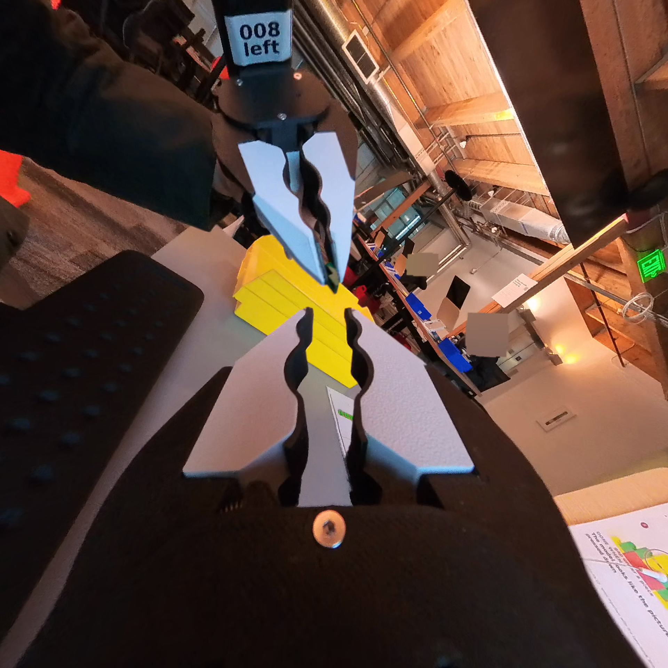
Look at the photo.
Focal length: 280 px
The z-distance from the camera to the spot at pixel x=70, y=120 is 234 millimeters.
The Euclidean distance from the spot at pixel x=617, y=198 to the spot at pixel x=93, y=256 measures 4264 millimeters.
Comparing the spot at pixel x=93, y=256 with the spot at pixel x=79, y=289, the object at greater depth is the spot at pixel x=93, y=256.
Ranking the spot at pixel x=128, y=120 and the spot at pixel x=105, y=493 by depth, the farther comes out as the spot at pixel x=128, y=120.
Depth-wise, of the spot at pixel x=137, y=226 and the spot at pixel x=617, y=198, the nearer is the spot at pixel x=137, y=226.
Straight-line distance, the spot at pixel x=105, y=493 to the spot at pixel x=137, y=226: 1822 millimeters.
